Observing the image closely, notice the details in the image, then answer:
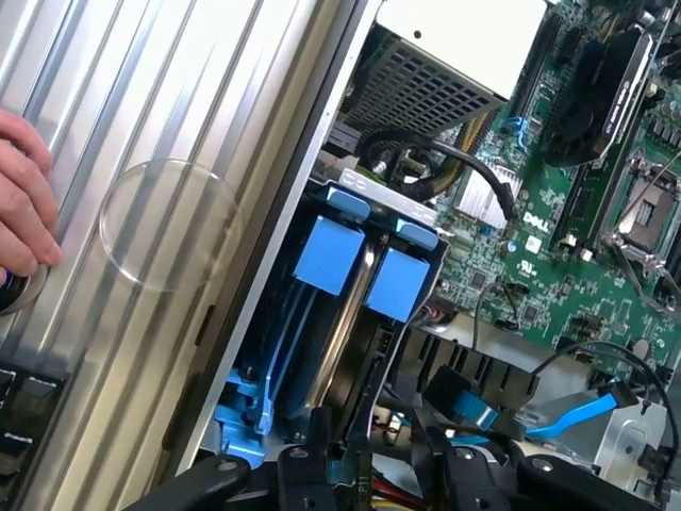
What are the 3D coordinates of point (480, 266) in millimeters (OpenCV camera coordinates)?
(115, 5, 341)

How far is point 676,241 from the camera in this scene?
38.7 cm

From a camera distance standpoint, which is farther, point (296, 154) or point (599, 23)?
point (599, 23)

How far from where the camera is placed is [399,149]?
0.312m

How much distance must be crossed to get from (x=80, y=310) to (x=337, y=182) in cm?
23.1

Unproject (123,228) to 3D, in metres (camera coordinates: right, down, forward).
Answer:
(-0.153, -0.023, 0.295)

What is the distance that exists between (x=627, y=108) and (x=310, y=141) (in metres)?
0.247

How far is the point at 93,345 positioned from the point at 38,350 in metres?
0.034

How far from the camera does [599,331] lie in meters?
0.377

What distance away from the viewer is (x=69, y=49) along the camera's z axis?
279mm

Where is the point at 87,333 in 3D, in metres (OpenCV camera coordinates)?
(-0.178, 0.052, 0.294)

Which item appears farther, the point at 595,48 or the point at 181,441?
the point at 595,48

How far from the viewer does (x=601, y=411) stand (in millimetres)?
238

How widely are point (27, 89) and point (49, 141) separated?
1.36 inches

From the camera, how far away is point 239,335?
0.480 ft

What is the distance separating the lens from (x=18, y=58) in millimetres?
272

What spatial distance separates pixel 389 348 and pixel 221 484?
0.112 meters

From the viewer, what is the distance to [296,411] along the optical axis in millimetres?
182

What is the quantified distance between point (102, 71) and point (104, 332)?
0.182 m

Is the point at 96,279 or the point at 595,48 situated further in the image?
the point at 595,48

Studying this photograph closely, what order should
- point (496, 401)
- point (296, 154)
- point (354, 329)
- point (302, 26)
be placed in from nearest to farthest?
point (296, 154) → point (354, 329) → point (496, 401) → point (302, 26)

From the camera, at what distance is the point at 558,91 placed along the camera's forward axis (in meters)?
0.345

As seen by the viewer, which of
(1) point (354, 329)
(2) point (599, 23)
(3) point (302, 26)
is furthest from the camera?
(2) point (599, 23)
